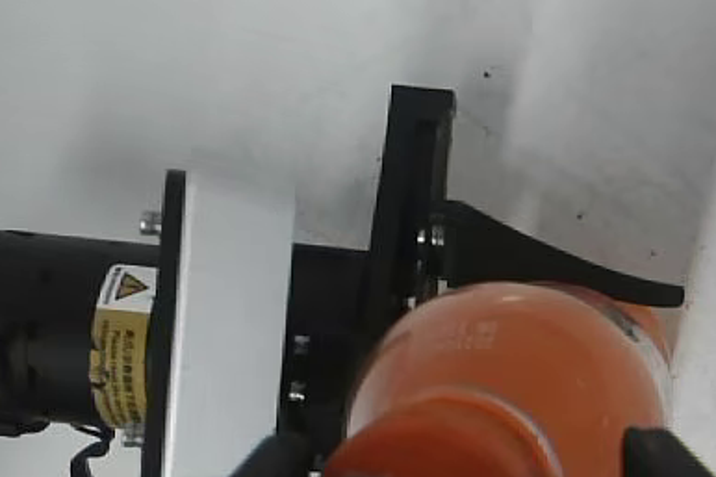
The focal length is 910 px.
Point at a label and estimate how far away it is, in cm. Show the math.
Pixel: (128, 288)
Opposite edges: (113, 427), (127, 266)
Span in the image = sqrt((127 - 113)**2 + (427 - 266)**2) = 162 px
Physical span ~ 5.1 cm
Distance from the camera = focal length * physical span / span in the image = 910 * 5.1 / 162 = 28.6 cm
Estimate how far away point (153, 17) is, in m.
0.383
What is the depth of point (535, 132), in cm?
34.8
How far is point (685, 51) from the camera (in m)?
0.332
